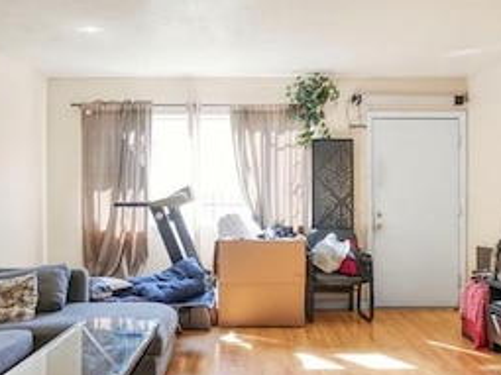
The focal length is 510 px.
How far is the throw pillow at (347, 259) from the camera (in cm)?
483.6
